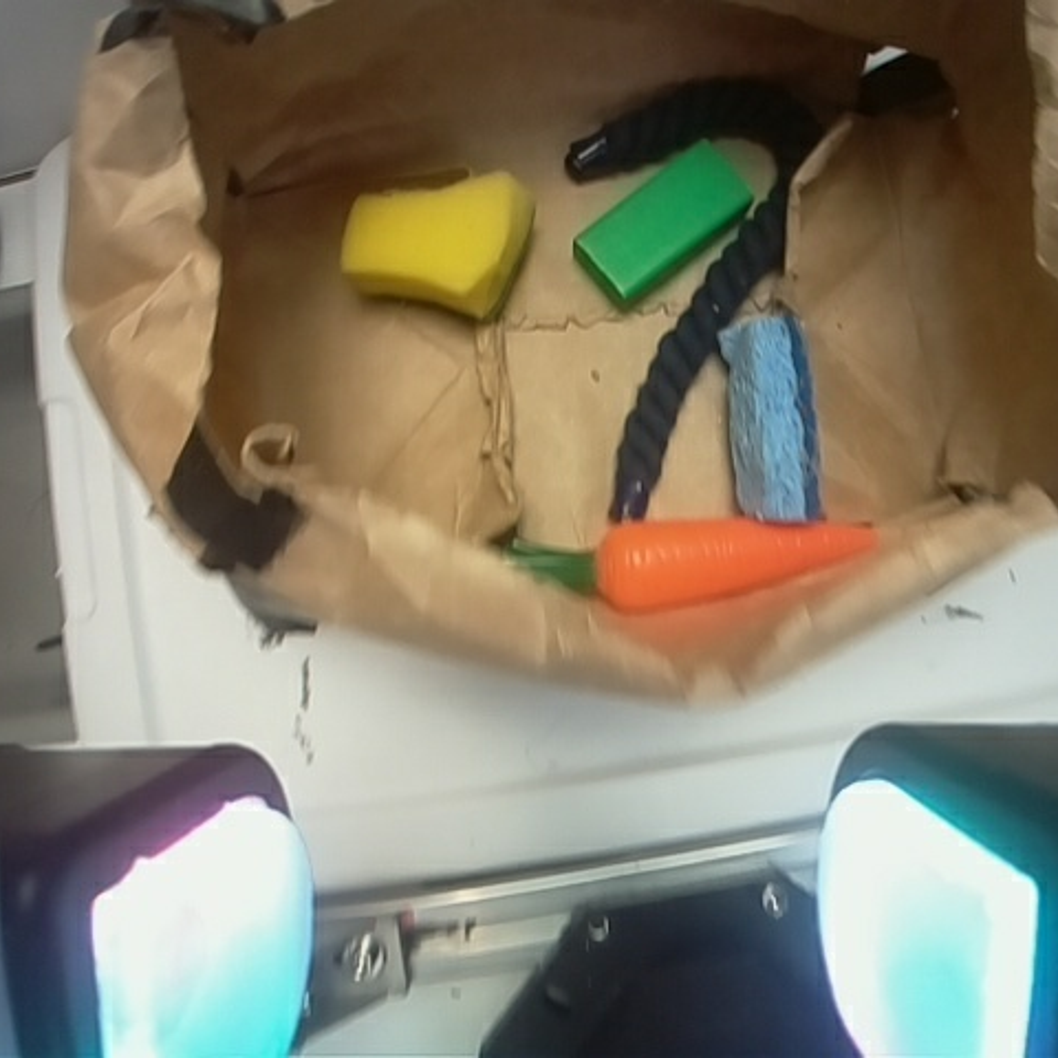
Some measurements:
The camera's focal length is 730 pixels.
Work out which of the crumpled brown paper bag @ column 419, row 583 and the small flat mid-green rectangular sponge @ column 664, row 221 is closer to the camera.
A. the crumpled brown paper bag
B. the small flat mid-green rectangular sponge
A
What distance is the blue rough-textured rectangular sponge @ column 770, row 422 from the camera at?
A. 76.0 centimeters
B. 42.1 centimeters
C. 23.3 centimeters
C
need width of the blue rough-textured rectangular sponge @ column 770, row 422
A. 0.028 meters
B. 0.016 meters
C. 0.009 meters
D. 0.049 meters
A
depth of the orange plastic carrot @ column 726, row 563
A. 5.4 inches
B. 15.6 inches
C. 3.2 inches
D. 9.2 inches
D
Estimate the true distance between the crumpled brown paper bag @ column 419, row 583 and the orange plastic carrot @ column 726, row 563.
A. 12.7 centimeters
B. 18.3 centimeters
A
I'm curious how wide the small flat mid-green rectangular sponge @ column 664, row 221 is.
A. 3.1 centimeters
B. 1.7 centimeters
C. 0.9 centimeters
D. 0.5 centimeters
A
